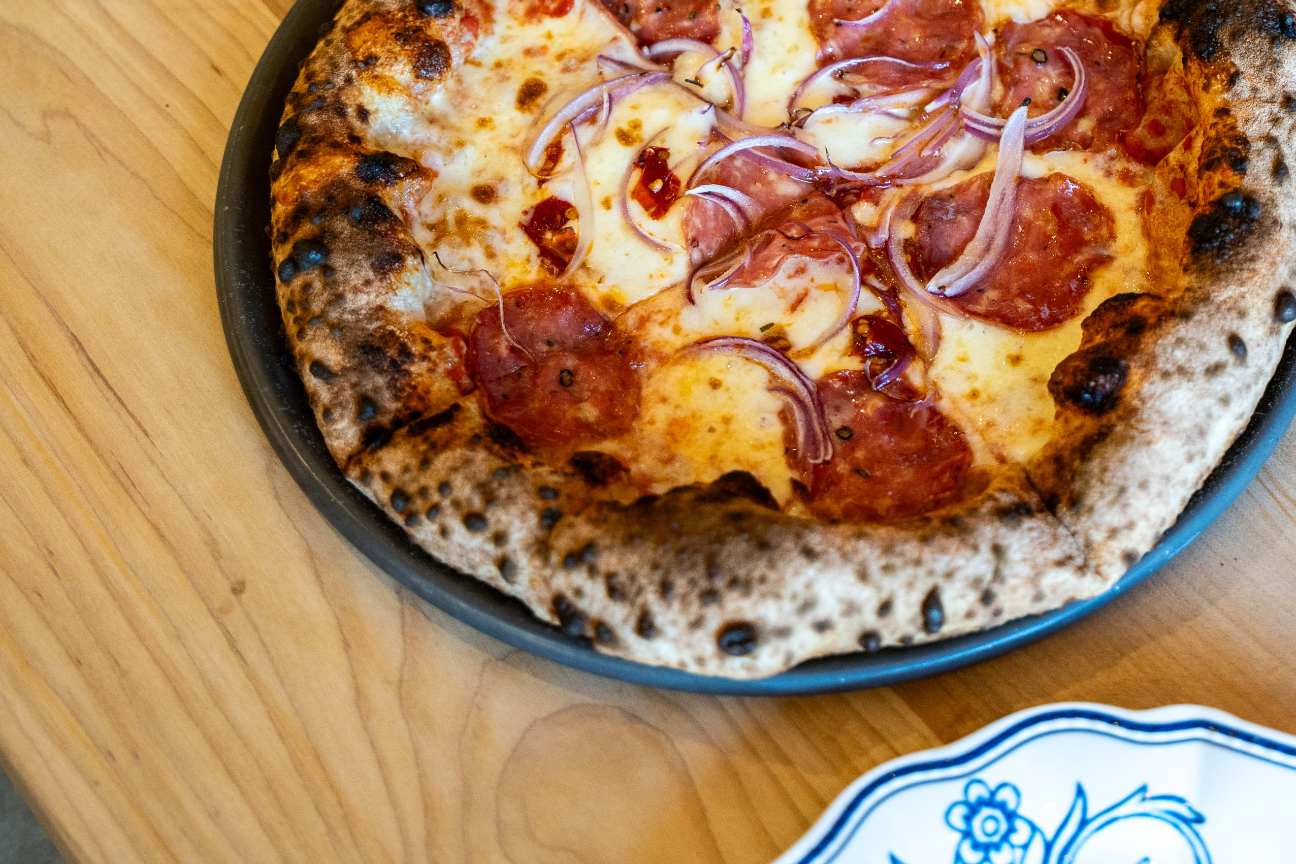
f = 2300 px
- the pepperoni slice near x=1030, y=256 width estimate (millimetres): 54
- the red onion slice near x=991, y=220 est. width (millimetres): 8
- lens-to-pizza near x=798, y=218 distance (millimetres): 641
